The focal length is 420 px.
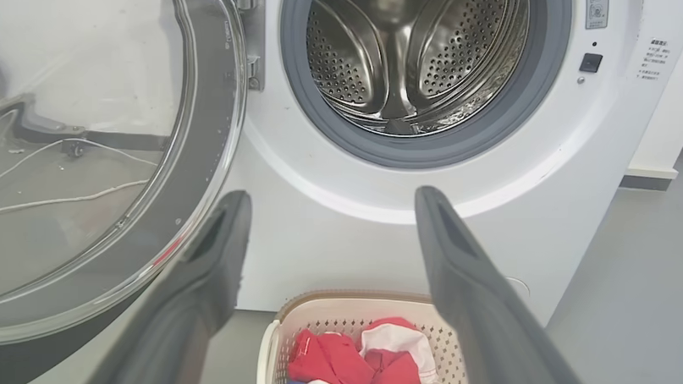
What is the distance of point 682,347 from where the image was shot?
74.2cm

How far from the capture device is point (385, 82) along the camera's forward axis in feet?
2.869

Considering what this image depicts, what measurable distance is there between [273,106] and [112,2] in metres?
0.257

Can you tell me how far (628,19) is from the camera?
0.453m

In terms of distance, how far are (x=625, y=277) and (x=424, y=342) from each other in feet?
1.950

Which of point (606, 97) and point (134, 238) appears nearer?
point (134, 238)

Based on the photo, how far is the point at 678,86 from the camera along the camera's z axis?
3.522 feet

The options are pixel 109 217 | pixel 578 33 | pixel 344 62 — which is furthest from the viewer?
pixel 344 62

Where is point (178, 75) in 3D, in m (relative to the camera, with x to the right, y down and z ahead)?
(-0.138, -0.098, 0.346)

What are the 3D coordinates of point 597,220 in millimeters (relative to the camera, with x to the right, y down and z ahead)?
(370, 41, 586)

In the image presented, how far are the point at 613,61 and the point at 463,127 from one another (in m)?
0.194

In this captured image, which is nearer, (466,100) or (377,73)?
(466,100)

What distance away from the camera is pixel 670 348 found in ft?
2.417

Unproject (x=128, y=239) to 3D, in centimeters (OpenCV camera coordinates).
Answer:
(-18.3, 4.1, 35.9)

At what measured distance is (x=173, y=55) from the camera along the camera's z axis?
0.334 m

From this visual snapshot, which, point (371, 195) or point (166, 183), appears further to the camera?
point (371, 195)

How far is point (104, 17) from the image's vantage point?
279 mm

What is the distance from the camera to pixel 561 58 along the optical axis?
0.483 meters

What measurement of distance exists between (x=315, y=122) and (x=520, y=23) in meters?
0.286

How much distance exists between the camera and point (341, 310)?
1.929ft

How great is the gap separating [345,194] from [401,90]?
0.381 m

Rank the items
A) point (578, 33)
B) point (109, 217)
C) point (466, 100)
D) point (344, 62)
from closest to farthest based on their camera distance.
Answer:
1. point (109, 217)
2. point (578, 33)
3. point (466, 100)
4. point (344, 62)

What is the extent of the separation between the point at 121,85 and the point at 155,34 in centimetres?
4.7
